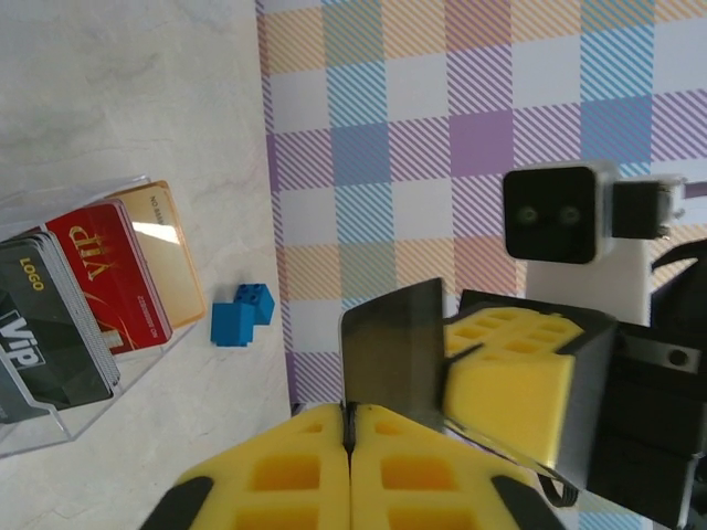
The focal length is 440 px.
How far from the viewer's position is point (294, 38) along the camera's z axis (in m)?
0.649

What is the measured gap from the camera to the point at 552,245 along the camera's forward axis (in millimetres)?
186

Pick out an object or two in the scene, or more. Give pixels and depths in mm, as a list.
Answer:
- card (392, 353): 111 mm

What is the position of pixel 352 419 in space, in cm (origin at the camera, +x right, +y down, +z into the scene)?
(0.1, 2.9, 8.1)

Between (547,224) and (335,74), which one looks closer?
(547,224)

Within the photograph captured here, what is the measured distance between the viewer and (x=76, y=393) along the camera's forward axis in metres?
0.211

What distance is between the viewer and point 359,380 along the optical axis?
0.102 meters

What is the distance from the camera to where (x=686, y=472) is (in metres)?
0.145

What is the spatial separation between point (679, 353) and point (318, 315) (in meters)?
0.575

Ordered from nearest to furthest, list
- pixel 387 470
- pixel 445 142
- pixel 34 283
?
pixel 387 470
pixel 34 283
pixel 445 142

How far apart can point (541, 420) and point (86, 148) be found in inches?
11.87

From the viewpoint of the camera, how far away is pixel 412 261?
26.28 inches

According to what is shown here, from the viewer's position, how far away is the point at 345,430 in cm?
7.7

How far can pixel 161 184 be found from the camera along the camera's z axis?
243 millimetres

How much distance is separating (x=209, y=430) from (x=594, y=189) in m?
0.391

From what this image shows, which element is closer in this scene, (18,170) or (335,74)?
(18,170)

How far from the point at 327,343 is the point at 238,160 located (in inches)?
13.28

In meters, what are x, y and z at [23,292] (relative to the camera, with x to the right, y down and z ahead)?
(-0.139, 0.011, 0.184)
